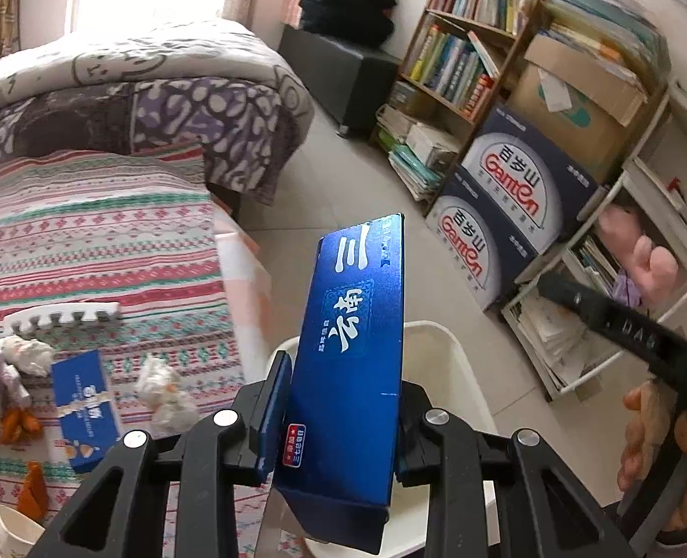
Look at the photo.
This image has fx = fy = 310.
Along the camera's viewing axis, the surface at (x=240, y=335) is 27 centimeters out.
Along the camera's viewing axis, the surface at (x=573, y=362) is 67 centimeters out.
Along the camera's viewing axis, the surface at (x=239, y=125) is 45 centimeters out.
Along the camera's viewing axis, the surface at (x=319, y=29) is 125 centimeters out.
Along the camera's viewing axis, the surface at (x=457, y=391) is 33 centimeters out.
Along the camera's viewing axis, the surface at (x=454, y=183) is 84 centimeters out.
